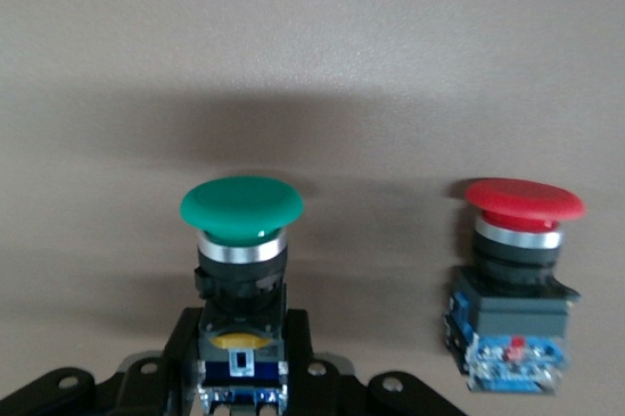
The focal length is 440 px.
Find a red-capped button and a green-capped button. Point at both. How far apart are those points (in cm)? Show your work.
Red-capped button: pixel (515, 204), depth: about 15.4 cm
Green-capped button: pixel (241, 211), depth: about 13.5 cm
Offset across the image: about 9.4 cm
Depth offset = 15.4 - 13.5 = 1.9 cm
Total distance = sqrt(offset across the image^2 + depth offset^2) = sqrt(9.4^2 + 1.9^2) = 9.6 cm
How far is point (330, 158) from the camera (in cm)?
18.2
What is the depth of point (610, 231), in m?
0.18
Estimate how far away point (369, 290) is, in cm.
19.1
